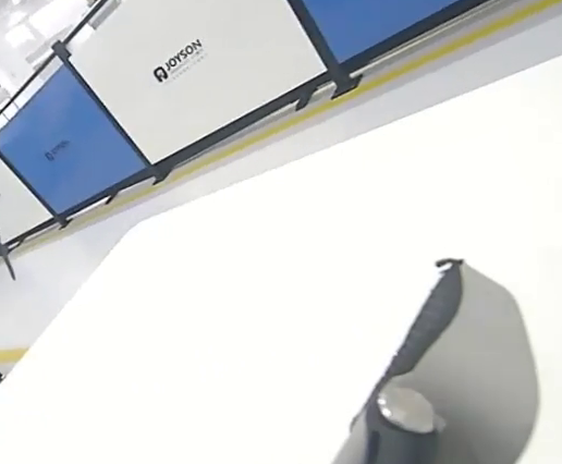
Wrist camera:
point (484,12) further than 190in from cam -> Nope
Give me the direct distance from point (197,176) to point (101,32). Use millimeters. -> It comes to 990mm.
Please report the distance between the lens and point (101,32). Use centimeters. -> About 271.4cm.
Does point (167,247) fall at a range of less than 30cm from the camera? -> Nope
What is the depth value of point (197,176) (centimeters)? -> I'd estimate 278.6cm.
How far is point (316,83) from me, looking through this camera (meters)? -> Its depth is about 2.652m.
